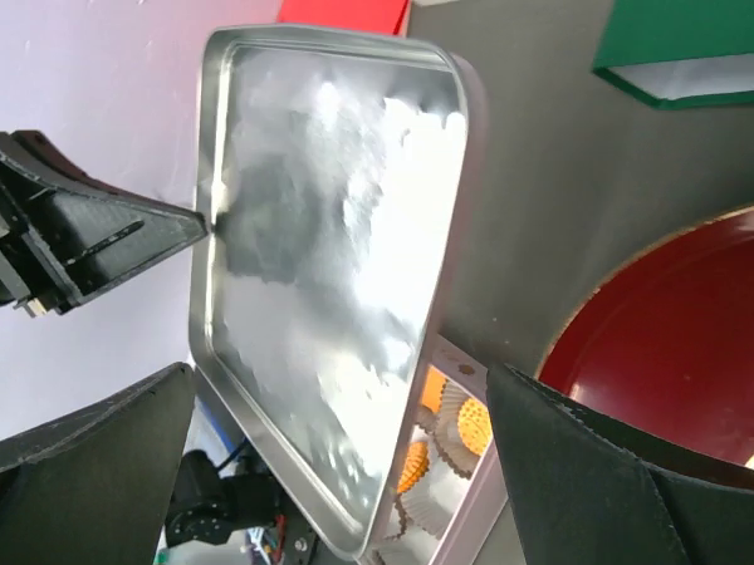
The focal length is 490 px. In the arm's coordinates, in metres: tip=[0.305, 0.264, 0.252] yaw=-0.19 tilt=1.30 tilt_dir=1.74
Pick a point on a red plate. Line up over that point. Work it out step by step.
Red plate: at (655, 352)
Spot straight below the gripper: (394, 377)
Gap right in the picture ≈ 0.008 m
Gap up in the picture ≈ 0.028 m
Picture right, in the arm's axes = (cos(yaw), sin(yaw)) = (cos(-0.19), sin(-0.19)) = (0.982, -0.189)
Picture up, in the arm's axes = (-sin(yaw), cos(yaw)) = (0.189, 0.982)
Move = gap right × picture right + gap up × picture up = 0.008 × (0.982, -0.189) + 0.028 × (0.189, 0.982) = (0.013, 0.026) m
Goal = tip + move = (0.305, 0.264) + (0.013, 0.026) = (0.318, 0.290) m
Length of the move = √(0.013² + 0.026²) = 0.029 m
Lined up already (within 0.02 m)? 0.029 ≥ 0.02, so no
